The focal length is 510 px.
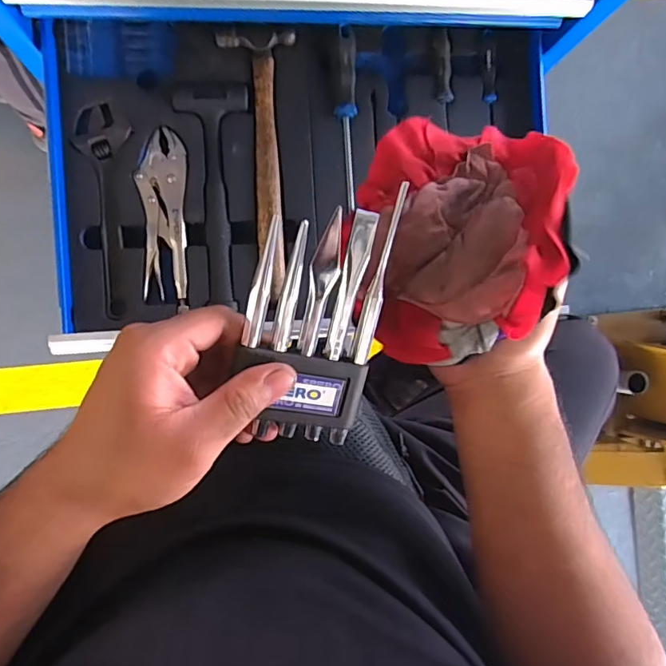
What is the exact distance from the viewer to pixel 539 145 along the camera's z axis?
312 mm

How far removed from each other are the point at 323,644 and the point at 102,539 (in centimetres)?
14.9

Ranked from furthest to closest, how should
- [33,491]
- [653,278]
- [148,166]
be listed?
[653,278]
[148,166]
[33,491]

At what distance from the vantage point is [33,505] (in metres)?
0.241

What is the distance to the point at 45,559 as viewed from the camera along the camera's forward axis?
242 mm

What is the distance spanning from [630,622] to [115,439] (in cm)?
31.0

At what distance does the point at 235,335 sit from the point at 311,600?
0.142 metres

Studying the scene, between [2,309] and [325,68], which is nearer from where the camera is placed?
[325,68]

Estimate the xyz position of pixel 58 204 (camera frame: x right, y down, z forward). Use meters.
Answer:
(-0.311, -0.145, 0.577)

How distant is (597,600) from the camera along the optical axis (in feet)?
0.994

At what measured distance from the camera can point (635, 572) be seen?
1.441 meters

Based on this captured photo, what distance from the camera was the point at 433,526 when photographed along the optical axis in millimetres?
391

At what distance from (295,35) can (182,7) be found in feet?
0.445

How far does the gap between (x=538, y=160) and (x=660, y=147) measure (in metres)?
1.409

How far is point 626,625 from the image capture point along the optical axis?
0.302 m

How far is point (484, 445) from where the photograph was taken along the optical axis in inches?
12.72

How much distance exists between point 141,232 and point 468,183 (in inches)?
16.68

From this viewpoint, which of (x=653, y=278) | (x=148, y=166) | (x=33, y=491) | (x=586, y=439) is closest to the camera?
(x=33, y=491)

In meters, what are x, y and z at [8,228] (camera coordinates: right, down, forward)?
(-0.948, -0.305, 1.488)

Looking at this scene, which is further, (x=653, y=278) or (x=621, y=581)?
(x=653, y=278)

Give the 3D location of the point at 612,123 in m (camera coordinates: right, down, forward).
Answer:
(0.782, -0.586, 1.436)

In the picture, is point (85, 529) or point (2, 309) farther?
point (2, 309)

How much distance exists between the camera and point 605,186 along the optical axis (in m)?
1.472
